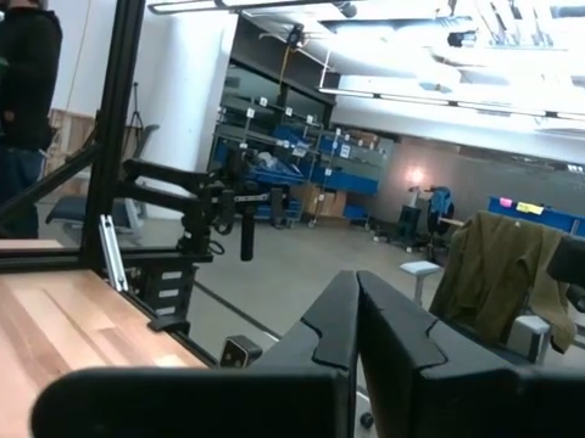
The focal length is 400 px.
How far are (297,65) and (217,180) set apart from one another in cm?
496.6

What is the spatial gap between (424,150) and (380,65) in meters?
1.32

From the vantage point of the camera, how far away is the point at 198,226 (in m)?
1.03

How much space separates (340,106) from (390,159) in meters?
1.09

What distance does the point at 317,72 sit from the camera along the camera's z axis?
5637 millimetres

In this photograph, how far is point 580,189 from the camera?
4.77m

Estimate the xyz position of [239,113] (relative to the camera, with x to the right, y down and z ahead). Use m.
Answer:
(-0.672, -1.358, 5.165)

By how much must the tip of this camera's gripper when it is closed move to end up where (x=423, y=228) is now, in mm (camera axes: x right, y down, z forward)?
(1790, 104, 5215)

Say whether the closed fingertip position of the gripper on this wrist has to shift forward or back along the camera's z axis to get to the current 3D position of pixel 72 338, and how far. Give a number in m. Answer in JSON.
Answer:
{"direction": "forward", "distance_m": 0.462}

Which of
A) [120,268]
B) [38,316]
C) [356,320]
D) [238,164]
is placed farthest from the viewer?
[238,164]

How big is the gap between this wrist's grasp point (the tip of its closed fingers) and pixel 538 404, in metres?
0.07

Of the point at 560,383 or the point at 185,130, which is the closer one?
the point at 560,383

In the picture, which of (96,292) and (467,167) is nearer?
(96,292)

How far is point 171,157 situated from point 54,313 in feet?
12.24

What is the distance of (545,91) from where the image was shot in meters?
4.83

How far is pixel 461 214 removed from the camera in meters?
5.25

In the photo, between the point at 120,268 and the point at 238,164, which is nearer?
the point at 120,268

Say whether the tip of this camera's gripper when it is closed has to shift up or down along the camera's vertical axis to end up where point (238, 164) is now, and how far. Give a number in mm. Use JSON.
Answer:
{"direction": "up", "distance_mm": 152}

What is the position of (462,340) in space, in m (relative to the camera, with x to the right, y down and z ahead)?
(0.028, 0.020, 0.064)

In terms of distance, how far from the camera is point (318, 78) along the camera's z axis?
5.66m

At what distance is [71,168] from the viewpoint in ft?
2.47

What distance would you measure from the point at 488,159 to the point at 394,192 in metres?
1.34

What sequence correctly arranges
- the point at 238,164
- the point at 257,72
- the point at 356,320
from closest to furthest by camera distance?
1. the point at 356,320
2. the point at 238,164
3. the point at 257,72

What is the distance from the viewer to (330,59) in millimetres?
5430

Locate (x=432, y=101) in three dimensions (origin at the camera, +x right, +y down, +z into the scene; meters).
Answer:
(1.946, -1.640, 5.378)

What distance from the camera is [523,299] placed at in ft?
6.69

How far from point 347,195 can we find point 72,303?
5.25 m
